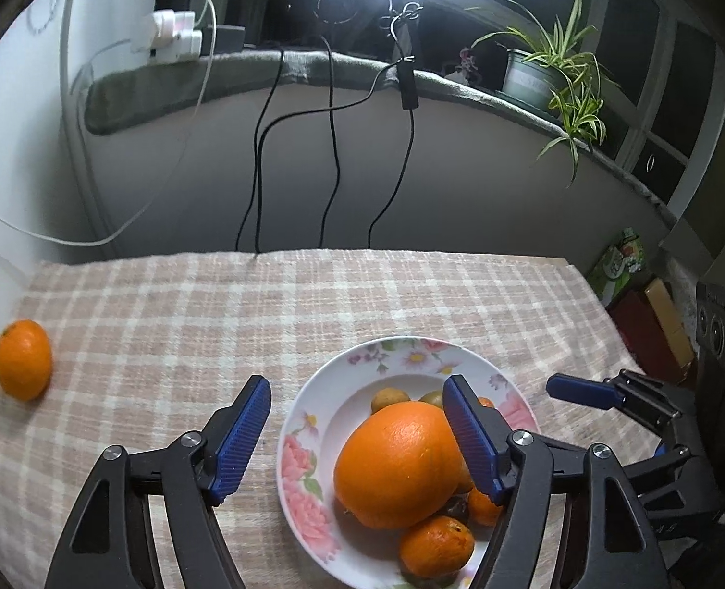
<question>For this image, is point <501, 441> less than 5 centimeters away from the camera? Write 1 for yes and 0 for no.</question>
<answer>0</answer>
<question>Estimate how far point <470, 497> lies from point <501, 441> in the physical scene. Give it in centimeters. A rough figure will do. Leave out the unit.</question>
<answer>10</answer>
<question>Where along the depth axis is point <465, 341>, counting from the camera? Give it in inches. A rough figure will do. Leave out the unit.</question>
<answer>10</answer>
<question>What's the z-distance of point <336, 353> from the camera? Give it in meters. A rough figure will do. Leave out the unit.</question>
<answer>0.23</answer>
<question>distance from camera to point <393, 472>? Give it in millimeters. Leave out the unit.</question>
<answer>116</answer>
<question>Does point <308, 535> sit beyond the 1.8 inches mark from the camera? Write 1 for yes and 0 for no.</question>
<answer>1</answer>
